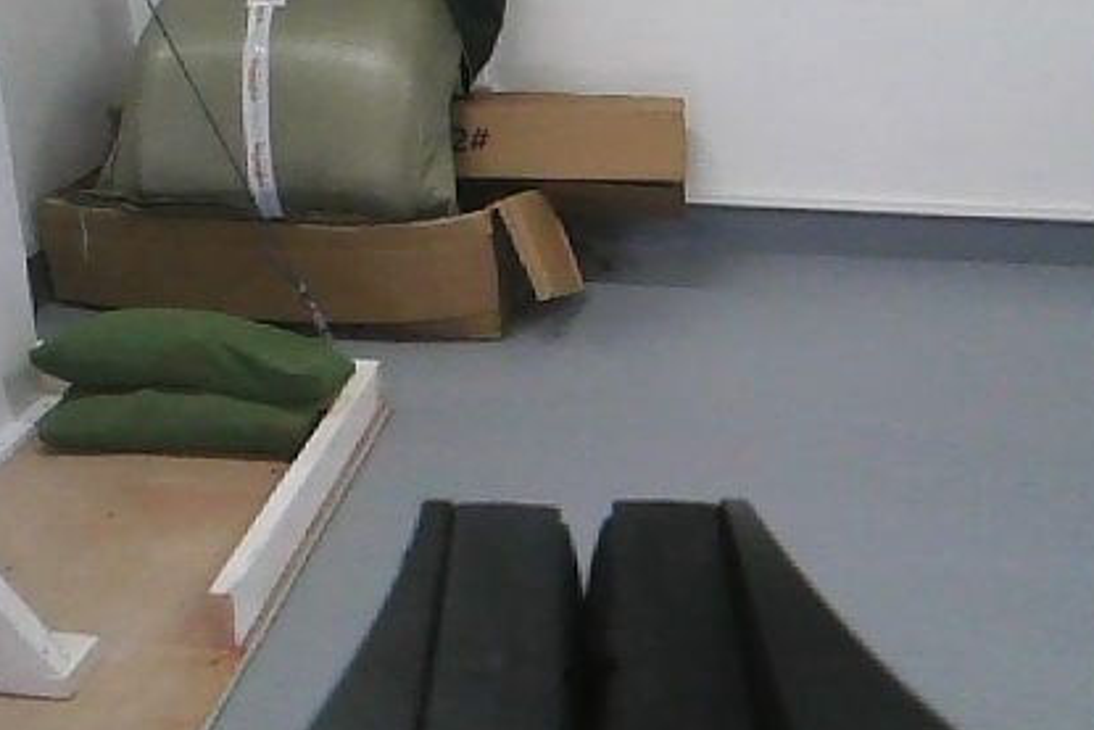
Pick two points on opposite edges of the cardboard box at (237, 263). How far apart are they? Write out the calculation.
Real span ≈ 97.6 cm
Edges: (48, 263), (575, 263)
Apparent span = 575 - 48 = 527 px
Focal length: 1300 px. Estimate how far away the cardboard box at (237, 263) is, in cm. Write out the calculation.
Depth = focal length · real span / apparent span = 1300 · 97.6 / 527 = 240.8 cm
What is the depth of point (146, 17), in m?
2.77
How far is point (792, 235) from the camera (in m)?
2.77
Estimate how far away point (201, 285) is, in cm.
236.6
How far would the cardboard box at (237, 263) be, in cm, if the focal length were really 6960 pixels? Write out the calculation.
Depth = focal length · real span / apparent span = 6960 · 97.6 / 527 = 1289.0 cm
